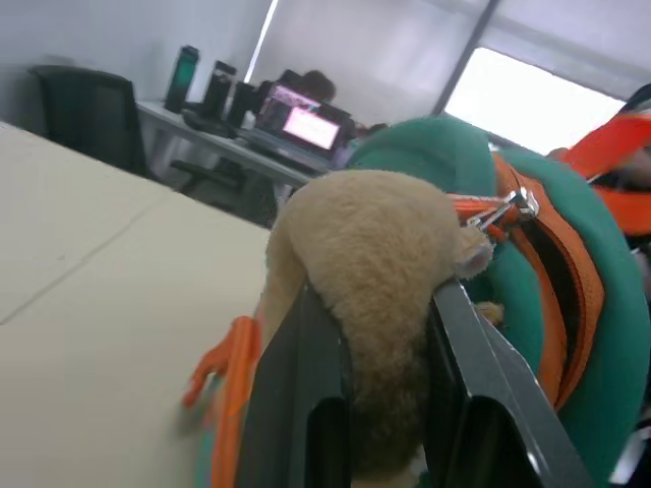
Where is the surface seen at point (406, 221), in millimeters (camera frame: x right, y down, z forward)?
(15, -5, 74)

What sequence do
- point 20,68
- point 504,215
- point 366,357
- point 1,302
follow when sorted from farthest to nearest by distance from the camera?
point 20,68, point 1,302, point 504,215, point 366,357

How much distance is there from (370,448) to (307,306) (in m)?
0.03

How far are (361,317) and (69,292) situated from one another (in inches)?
16.23

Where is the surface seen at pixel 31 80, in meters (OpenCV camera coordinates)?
(-0.641, -0.361, 0.862)

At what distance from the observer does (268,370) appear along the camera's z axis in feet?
0.20

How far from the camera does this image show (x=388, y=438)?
66 mm

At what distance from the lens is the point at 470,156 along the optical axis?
130 mm

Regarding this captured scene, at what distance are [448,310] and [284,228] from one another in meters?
0.04

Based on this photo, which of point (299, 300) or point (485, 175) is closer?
point (299, 300)

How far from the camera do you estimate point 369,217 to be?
7.4cm

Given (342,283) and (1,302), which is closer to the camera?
(342,283)

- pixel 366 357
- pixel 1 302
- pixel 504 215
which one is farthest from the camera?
pixel 1 302

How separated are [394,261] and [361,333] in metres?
0.01

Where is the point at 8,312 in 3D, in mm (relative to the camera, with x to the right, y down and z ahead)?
(-268, 57, 335)

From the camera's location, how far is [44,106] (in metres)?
0.90

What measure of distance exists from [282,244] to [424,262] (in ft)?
0.11

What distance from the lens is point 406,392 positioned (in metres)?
0.07

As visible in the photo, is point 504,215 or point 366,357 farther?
point 504,215

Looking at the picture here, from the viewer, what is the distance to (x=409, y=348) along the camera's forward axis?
66mm

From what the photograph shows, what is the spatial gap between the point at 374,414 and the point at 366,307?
1.8 centimetres

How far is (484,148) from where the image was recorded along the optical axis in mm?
131

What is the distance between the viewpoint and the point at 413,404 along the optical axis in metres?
0.07
